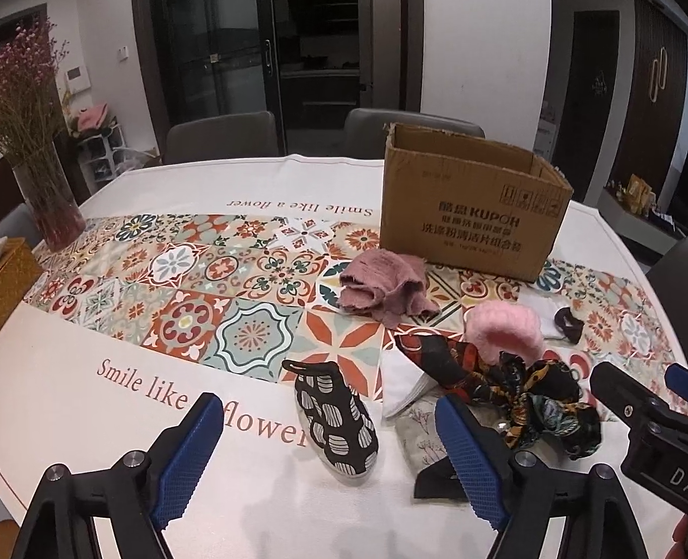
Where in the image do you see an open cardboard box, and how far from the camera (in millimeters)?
[474,213], 336 millimeters

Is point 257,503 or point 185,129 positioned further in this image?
point 185,129

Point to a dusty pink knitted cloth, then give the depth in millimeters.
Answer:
(383, 283), 335 millimeters

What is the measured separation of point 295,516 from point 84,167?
2347mm

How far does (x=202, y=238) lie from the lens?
459 mm

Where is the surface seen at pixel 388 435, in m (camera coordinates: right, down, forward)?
(0.039, 0.131, 0.236)

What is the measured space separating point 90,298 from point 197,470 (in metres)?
0.453

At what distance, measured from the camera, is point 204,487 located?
19.4 cm

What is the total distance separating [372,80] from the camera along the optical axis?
1.419 meters

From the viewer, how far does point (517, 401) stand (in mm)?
211

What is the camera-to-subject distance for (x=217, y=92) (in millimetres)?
1441

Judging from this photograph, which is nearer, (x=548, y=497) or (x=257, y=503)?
(x=548, y=497)

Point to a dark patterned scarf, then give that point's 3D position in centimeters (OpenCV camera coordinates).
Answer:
[534,404], at (16.1, 9.9, 20.7)

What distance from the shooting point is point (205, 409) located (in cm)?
9.1

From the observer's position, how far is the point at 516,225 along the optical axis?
330 millimetres

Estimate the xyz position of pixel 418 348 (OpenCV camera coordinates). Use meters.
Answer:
(0.058, 0.052, 0.230)

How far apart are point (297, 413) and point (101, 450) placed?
21.3 centimetres

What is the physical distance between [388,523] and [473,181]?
1.110 ft

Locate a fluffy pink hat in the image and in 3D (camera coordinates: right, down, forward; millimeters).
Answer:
(504, 331), at (150, 45, 258)

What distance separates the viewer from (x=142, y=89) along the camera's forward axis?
1.318m

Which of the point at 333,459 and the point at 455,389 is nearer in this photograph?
the point at 333,459
